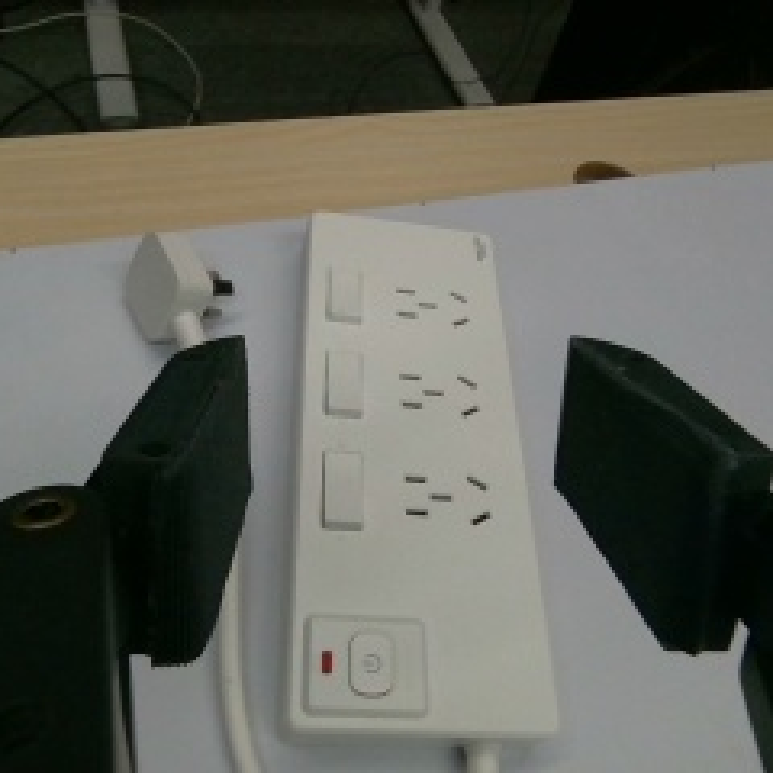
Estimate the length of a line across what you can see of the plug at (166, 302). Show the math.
Actual size ≈ 4.1 cm
Opposite edges: (146, 337), (196, 251)
Size in pixels = √((196 − 146)² + (337 − 251)²) = 99 px
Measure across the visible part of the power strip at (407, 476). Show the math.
Actual size ≈ 8.3 cm
Opposite edges: (298, 474), (524, 479)
Size in pixels = √((524 − 298)² + (479 − 474)²) = 226 px
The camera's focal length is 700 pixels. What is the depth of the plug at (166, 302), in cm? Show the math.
Depth = focal length × actual size / size in pixels = 700 × 4.1 / 99 = 29.0 cm
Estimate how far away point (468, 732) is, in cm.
20.8
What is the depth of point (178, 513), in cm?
7.5
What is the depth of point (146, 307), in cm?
28.2
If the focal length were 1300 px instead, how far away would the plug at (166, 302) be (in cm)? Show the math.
Depth = focal length × actual size / size in pixels = 1300 × 4.1 / 99 = 53.8 cm
